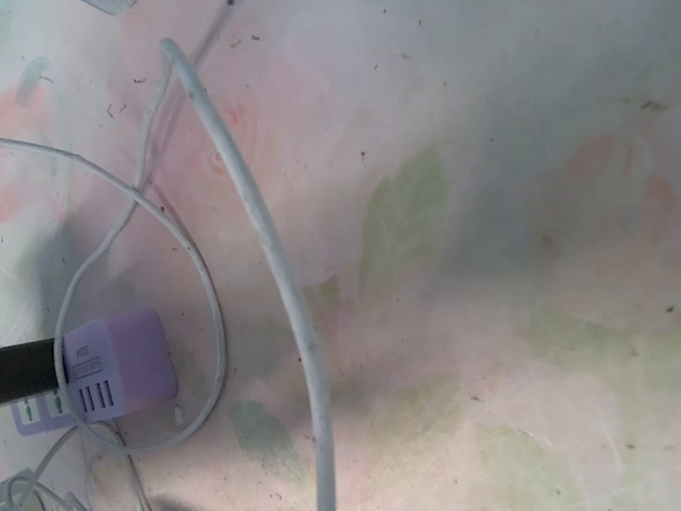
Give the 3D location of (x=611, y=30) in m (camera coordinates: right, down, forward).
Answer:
(0.069, -0.053, 0.130)

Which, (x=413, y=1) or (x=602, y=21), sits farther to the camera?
(x=413, y=1)

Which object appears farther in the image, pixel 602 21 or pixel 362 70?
pixel 362 70

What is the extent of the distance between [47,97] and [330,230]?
0.764ft

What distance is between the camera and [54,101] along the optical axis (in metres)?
0.295

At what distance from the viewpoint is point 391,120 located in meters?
0.166

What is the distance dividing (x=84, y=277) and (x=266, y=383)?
6.49 inches

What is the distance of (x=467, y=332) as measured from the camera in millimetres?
154

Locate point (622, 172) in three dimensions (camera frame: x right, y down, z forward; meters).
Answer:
(0.074, -0.019, 0.129)

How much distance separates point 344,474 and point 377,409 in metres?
0.035

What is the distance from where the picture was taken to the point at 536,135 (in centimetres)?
14.1

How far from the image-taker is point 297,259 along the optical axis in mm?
192

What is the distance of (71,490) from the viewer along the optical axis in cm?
33.9

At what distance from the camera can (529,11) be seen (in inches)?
5.56

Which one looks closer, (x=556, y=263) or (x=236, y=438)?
(x=556, y=263)

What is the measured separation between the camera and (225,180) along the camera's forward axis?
8.42 inches

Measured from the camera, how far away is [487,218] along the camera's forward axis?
0.149 metres

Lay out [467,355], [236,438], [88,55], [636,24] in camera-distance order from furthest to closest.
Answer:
[88,55]
[236,438]
[467,355]
[636,24]

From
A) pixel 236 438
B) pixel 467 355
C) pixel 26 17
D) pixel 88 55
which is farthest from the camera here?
pixel 26 17

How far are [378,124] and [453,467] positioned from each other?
0.116 metres

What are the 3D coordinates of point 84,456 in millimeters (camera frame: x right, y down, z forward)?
(-192, 141, 319)

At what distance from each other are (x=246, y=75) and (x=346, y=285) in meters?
0.094
